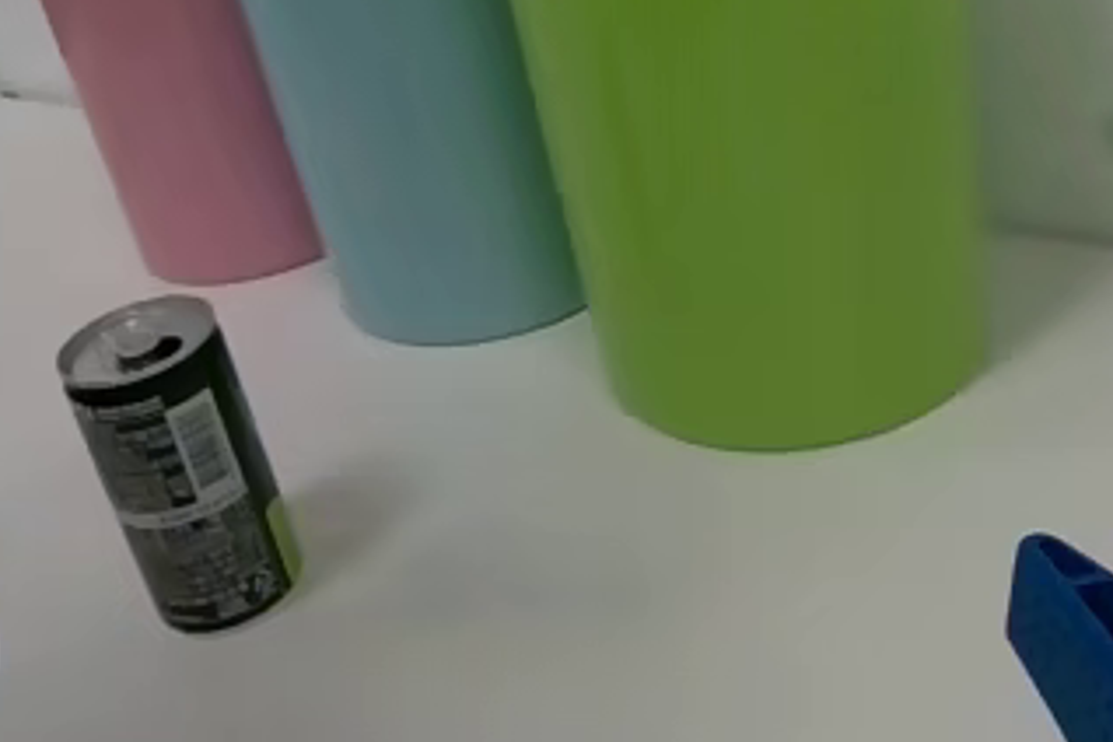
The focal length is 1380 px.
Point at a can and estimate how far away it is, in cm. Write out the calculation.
Pixel: (183, 463)
Edges: (122, 310), (247, 622)
Span in the image = sqrt((247 - 122)^2 + (622 - 310)^2) = 336 px
True span ≈ 11.2 cm
Depth = focal length * true span / span in the image = 1380 * 11.2 / 336 = 46.0 cm
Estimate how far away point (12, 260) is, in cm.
79.8
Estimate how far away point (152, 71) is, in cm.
65.1
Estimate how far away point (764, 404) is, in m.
0.474
